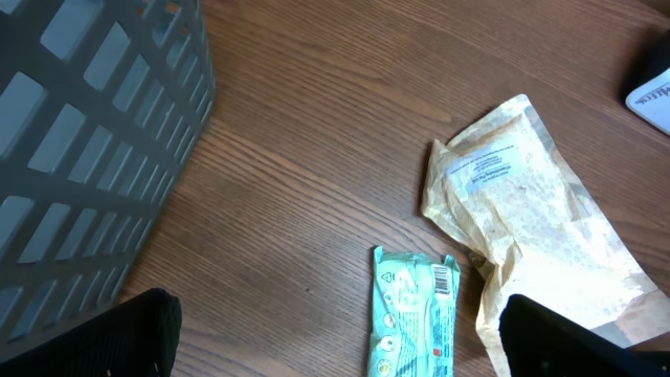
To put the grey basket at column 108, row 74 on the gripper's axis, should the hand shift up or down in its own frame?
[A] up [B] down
[A] up
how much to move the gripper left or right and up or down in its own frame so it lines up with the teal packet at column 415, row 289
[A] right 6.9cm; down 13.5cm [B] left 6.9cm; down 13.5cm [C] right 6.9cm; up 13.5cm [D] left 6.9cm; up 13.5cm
[A] right 6.9cm; down 13.5cm
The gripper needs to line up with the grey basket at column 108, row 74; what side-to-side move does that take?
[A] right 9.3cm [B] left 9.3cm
[B] left 9.3cm
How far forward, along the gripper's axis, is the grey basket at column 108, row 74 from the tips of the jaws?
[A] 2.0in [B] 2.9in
[B] 2.9in
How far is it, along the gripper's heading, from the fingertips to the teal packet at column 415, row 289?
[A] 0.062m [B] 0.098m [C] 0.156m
[C] 0.156m
